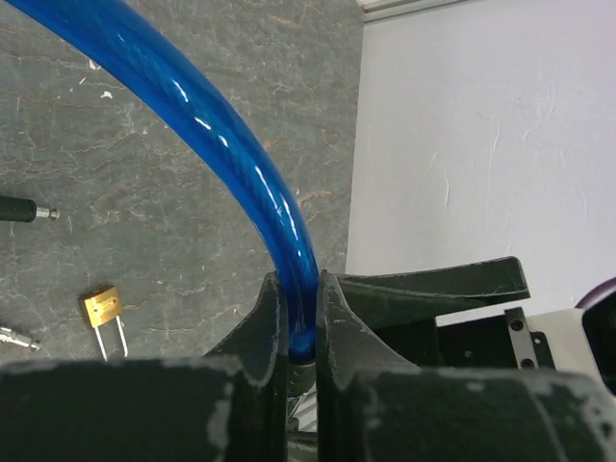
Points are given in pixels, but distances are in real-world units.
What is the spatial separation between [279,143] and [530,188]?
419mm

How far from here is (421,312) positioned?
8.30 inches

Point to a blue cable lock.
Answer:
(214,125)

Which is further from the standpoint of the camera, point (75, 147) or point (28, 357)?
point (75, 147)

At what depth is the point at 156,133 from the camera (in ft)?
1.322

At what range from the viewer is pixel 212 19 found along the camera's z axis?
459 mm

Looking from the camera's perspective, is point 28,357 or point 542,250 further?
point 542,250

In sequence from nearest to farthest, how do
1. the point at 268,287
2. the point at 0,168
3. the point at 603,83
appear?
the point at 268,287 < the point at 0,168 < the point at 603,83

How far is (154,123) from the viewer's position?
400 mm

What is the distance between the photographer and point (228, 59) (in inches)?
19.04

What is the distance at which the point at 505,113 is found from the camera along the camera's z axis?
27.64 inches

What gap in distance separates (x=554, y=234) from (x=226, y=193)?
0.516 m

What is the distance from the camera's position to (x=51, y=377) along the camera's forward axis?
1.30 inches

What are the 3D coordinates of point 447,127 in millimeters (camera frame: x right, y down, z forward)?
(251, -187, 749)

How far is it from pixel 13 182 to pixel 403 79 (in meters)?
0.684

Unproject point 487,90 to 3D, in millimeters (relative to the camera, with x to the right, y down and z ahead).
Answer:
(312, -243, 720)

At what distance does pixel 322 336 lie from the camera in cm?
9.1

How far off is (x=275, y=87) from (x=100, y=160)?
28.3 cm
